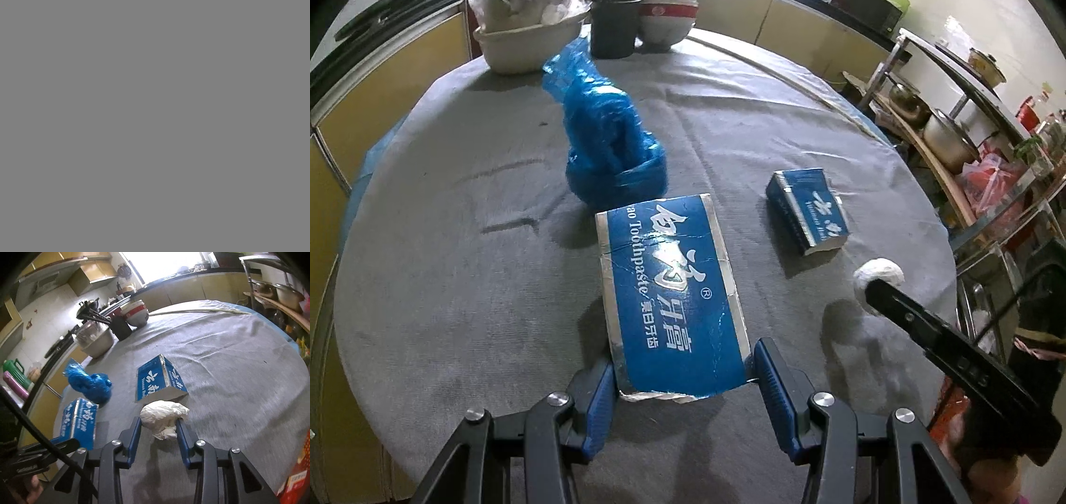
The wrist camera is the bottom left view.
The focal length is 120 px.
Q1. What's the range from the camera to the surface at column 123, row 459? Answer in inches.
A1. I'd estimate 2.5 inches.

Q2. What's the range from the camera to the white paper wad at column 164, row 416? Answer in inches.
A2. I'd estimate 4.4 inches.

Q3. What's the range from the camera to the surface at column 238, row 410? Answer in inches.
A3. I'd estimate 5.1 inches.

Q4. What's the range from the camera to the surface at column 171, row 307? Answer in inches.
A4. I'd estimate 20.5 inches.

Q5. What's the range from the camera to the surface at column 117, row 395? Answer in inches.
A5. I'd estimate 10.0 inches.

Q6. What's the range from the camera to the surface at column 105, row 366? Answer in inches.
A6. I'd estimate 15.2 inches.

